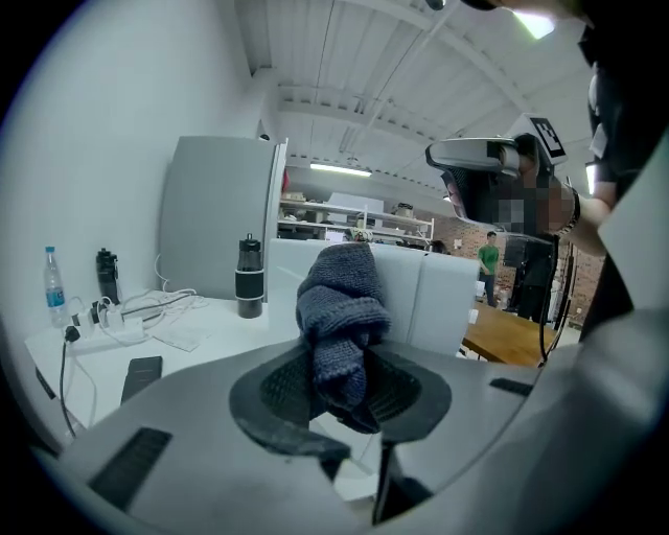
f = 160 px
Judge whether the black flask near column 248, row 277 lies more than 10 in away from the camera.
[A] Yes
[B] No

A

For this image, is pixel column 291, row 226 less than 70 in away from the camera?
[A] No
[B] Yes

A

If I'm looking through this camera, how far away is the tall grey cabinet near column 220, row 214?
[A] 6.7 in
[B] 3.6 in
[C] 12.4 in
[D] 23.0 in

D

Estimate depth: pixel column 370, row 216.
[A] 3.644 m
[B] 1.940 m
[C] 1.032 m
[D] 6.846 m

A

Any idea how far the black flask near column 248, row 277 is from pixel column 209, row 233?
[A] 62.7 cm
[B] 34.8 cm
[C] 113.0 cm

B

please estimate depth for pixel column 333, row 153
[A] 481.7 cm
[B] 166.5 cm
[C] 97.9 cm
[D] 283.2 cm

D

